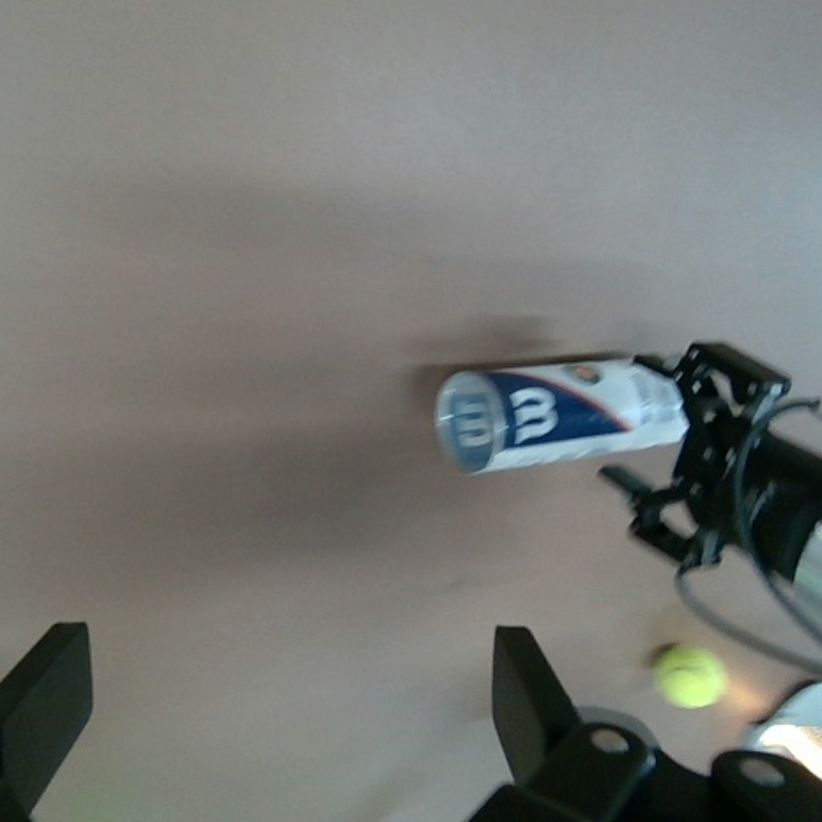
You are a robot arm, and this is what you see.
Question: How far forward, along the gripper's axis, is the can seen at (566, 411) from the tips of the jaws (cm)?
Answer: It's 30.4 centimetres.

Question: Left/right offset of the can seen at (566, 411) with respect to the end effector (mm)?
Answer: Probably 167 millimetres right.

